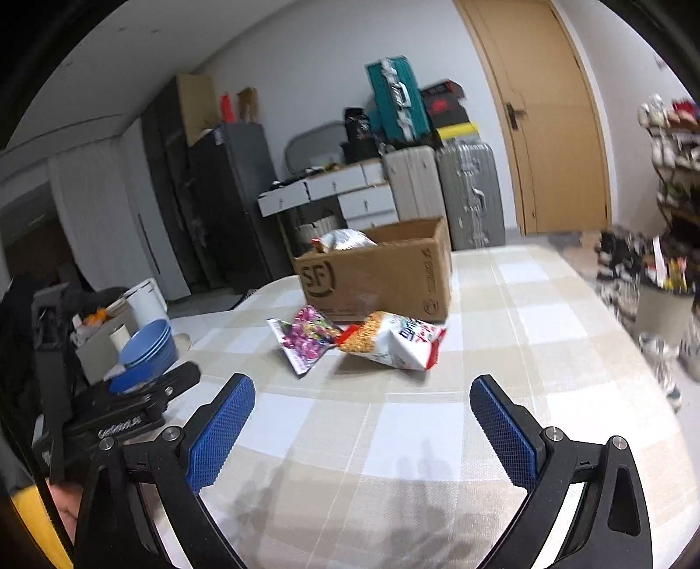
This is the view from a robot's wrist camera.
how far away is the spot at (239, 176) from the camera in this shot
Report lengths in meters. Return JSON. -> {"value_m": 1.88}
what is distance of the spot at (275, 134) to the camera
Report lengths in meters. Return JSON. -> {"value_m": 2.09}
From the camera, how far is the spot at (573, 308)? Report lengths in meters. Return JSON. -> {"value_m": 0.29}
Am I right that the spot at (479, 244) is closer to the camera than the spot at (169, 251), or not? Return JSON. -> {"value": true}
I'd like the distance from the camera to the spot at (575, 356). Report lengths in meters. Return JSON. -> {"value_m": 0.22}
